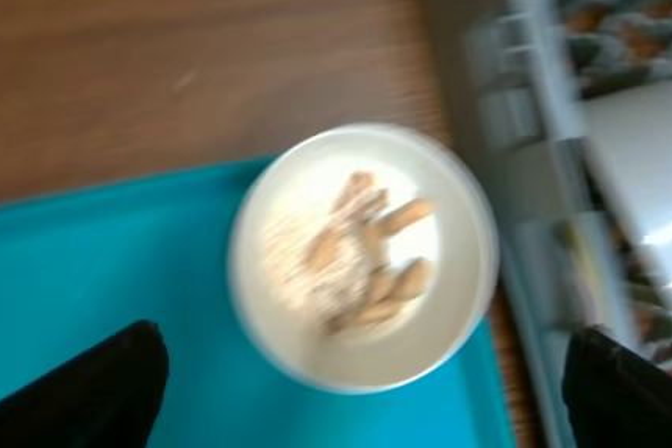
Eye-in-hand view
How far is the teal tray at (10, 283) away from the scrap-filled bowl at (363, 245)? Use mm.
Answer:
176 millimetres
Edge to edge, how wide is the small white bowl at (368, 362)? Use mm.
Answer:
123 millimetres
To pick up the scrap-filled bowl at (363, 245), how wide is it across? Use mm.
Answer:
122 millimetres
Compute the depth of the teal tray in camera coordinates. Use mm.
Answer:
248 millimetres
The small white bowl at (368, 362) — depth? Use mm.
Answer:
243 millimetres
